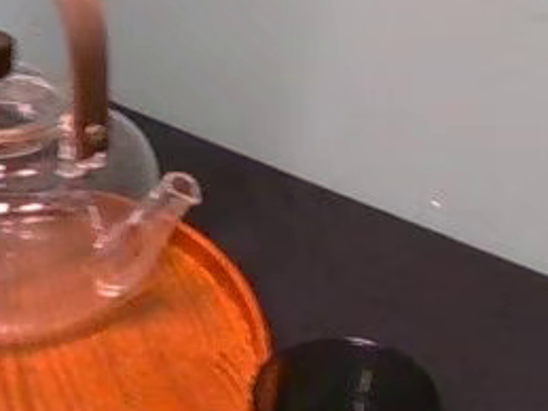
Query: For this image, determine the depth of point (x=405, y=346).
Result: The estimated depth of point (x=405, y=346) from the camera is 40.5 cm.
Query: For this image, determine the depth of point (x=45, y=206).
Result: The estimated depth of point (x=45, y=206) from the camera is 36.5 cm.
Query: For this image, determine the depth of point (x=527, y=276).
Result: The estimated depth of point (x=527, y=276) from the camera is 46.6 cm.
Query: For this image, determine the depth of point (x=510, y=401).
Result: The estimated depth of point (x=510, y=401) from the camera is 36.9 cm.
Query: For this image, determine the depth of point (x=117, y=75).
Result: The estimated depth of point (x=117, y=75) from the camera is 66.1 cm.
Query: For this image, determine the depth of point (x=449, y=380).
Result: The estimated depth of point (x=449, y=380) from the camera is 38.2 cm.
